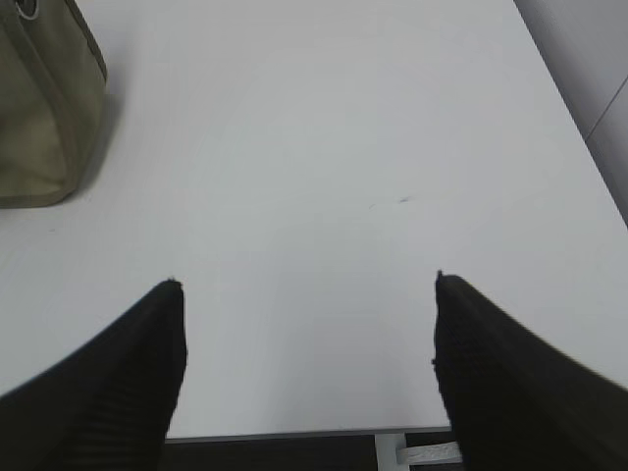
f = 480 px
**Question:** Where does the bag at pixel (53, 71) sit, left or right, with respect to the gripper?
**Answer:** left

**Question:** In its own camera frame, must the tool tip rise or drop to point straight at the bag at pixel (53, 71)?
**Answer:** up

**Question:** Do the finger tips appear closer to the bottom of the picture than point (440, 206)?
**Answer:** yes

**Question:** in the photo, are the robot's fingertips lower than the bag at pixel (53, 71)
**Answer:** yes

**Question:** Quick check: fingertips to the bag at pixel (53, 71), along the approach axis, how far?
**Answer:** about 299 millimetres

